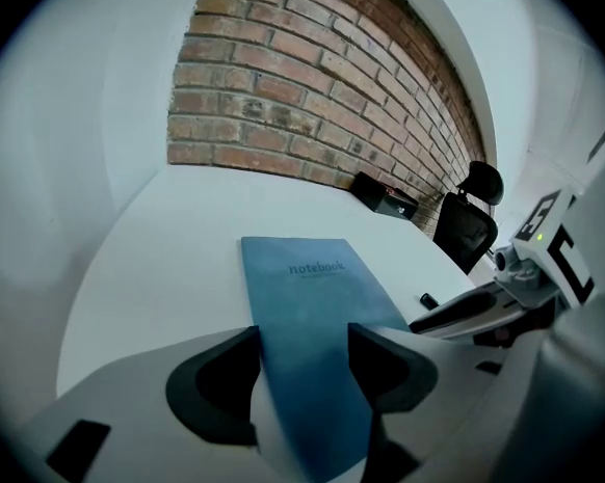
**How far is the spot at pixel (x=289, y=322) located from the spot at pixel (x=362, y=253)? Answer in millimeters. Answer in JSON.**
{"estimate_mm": 168}

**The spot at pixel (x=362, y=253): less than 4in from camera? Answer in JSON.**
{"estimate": false}

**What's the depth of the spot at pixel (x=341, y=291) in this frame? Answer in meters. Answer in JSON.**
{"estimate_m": 0.151}

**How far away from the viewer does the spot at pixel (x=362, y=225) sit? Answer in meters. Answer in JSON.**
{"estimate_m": 0.332}

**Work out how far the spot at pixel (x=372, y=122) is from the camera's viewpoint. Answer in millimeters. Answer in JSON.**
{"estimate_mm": 400}

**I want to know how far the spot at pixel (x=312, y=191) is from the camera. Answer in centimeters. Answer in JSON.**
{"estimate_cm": 40.0}

